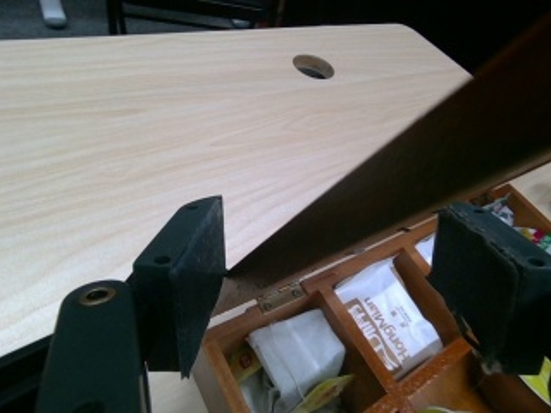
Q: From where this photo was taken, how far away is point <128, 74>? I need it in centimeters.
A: 34.0 centimeters
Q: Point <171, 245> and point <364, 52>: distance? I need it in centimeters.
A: 47.9 centimeters
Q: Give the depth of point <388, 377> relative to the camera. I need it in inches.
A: 6.5 inches
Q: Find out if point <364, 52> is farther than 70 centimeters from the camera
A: No
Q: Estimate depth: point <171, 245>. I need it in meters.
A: 0.075 meters
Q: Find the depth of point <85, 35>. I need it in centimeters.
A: 139.8 centimeters
